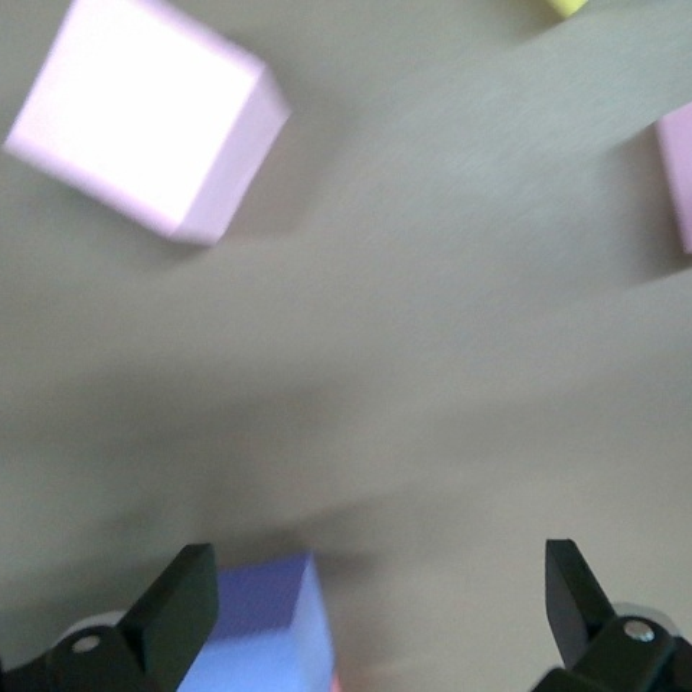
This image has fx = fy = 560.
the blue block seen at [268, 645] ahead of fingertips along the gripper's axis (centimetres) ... 4
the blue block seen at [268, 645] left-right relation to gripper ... left
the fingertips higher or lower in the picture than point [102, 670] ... higher
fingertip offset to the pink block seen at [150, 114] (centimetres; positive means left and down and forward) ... (+8, -13, +4)
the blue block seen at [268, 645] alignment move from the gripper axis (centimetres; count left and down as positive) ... (+5, +6)
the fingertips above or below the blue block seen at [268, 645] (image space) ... above
